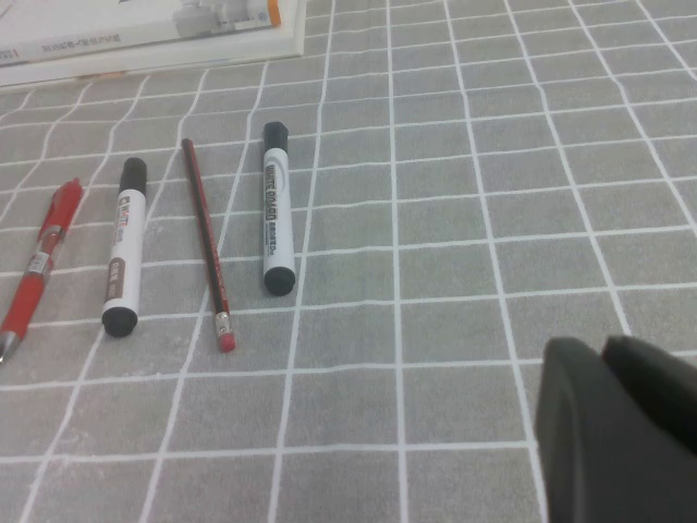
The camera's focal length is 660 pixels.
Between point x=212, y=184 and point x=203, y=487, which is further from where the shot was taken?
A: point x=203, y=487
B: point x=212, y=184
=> B: point x=212, y=184
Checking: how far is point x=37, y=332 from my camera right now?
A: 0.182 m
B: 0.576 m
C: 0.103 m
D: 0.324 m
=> D: 0.324 m
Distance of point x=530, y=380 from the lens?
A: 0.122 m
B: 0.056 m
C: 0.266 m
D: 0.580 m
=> C: 0.266 m
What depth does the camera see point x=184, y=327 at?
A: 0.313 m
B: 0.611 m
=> A: 0.313 m
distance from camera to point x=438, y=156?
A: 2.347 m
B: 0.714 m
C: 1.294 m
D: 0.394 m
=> D: 0.394 m
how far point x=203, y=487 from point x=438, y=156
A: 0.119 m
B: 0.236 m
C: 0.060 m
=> B: 0.236 m
